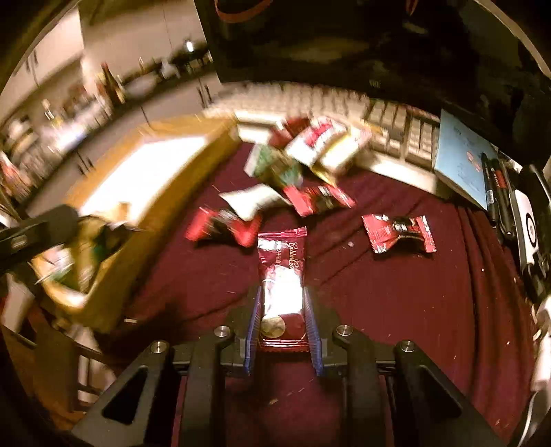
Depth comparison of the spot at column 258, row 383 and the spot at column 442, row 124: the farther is the spot at column 442, row 124.
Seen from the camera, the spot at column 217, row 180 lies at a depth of 23.5 centimetres.
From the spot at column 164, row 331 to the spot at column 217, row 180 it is 17.3 centimetres.
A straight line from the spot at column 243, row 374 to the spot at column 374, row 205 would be 18.1 centimetres long.
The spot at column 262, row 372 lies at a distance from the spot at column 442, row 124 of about 35.2 centimetres.
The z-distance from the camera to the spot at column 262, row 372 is 11.3 centimetres.
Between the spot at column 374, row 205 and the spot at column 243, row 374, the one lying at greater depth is the spot at column 374, row 205.
